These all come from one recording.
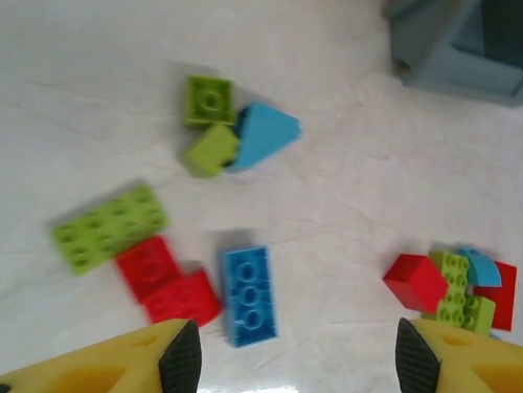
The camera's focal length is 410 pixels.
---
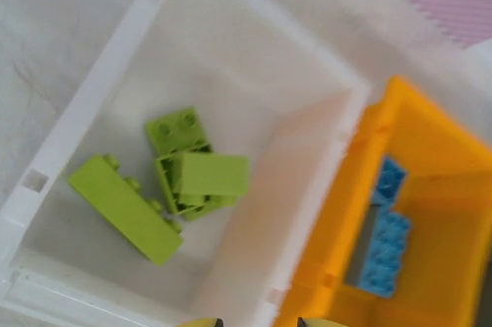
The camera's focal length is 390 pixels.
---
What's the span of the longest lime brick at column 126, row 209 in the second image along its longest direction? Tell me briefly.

About 6.3 cm.

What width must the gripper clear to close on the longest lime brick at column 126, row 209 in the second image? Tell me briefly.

2.0 cm wide.

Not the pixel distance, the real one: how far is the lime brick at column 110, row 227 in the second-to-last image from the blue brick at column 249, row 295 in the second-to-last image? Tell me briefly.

Looks like 10.0 cm.

